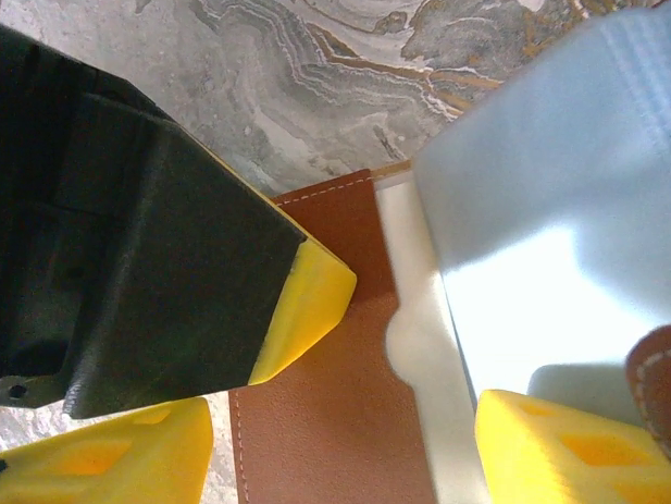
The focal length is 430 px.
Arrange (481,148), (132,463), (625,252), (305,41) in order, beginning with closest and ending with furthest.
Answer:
(132,463), (625,252), (481,148), (305,41)

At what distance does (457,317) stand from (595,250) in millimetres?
38

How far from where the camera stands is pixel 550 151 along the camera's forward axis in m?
0.098

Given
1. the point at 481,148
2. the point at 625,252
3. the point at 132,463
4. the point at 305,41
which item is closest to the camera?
the point at 132,463

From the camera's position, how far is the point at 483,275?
0.108 meters

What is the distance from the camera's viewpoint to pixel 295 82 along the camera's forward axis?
138 mm

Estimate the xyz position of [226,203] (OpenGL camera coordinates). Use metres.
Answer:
(-0.020, 0.009, -0.078)

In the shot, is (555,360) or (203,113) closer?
(555,360)

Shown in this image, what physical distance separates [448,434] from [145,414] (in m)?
0.078

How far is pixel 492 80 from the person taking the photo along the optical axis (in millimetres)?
115

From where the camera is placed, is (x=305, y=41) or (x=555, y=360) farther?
(x=305, y=41)

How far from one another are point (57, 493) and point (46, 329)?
3.1 centimetres

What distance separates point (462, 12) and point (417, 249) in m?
0.068

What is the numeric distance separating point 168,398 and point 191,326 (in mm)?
17

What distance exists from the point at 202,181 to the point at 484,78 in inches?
3.33

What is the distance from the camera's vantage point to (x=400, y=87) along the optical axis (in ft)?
0.410

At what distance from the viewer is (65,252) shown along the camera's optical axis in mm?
74

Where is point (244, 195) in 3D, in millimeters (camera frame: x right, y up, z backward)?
(-17, 10, -79)

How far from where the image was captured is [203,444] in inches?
3.56

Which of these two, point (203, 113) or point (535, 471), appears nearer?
point (535, 471)

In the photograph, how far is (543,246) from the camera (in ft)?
0.320

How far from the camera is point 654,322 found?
0.083m

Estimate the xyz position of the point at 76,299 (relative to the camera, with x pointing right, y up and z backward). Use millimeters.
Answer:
(-48, -9, -78)
